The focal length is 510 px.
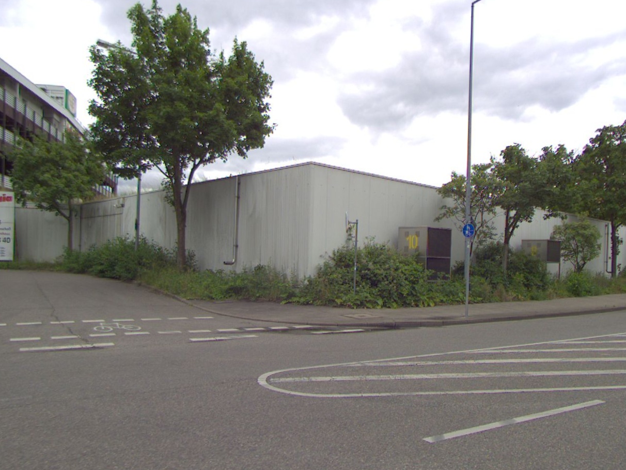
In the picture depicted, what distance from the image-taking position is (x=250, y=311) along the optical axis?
14.2m

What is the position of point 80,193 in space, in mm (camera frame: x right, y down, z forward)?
(-14523, -2501, 31566)

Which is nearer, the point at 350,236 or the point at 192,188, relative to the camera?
the point at 350,236

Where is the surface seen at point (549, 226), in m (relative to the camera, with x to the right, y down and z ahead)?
(14.34, -0.47, 31.29)

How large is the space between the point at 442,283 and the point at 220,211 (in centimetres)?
967

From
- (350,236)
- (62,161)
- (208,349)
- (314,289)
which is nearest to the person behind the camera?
(208,349)

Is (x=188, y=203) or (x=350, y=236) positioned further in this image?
(x=188, y=203)

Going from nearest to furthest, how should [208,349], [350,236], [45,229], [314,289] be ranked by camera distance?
[208,349]
[314,289]
[350,236]
[45,229]

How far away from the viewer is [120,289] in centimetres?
1848

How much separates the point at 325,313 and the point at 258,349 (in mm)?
5612

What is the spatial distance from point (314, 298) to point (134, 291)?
6.64m

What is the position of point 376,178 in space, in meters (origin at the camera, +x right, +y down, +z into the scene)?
(2.50, -2.11, 20.30)

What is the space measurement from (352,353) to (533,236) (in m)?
21.9

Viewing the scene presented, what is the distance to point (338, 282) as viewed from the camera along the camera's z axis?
17033mm

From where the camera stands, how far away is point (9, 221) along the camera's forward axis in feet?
110

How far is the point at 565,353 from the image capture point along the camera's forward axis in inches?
344

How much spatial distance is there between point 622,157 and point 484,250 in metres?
17.0

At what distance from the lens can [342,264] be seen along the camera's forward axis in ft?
59.2

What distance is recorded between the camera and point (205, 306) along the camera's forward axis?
14862 mm

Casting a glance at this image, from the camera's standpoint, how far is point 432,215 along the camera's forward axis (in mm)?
21649

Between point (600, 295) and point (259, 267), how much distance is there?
16342 millimetres

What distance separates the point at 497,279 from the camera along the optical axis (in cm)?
2160

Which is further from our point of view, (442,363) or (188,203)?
(188,203)
